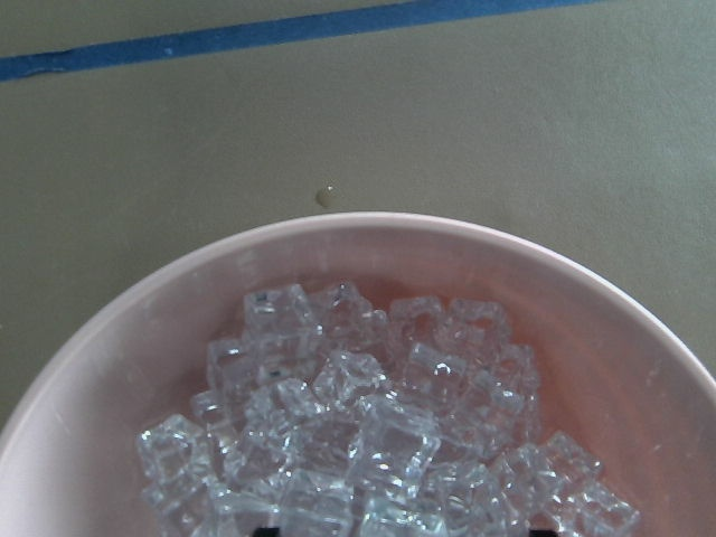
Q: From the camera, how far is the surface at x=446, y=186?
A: 22.0cm
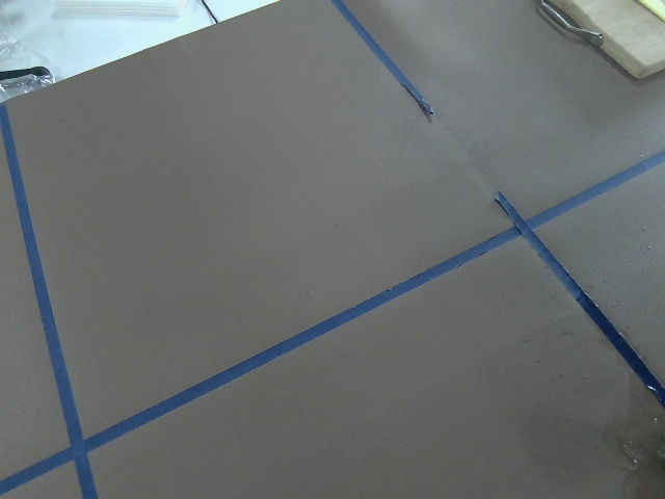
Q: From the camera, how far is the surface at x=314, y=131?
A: 49.2cm
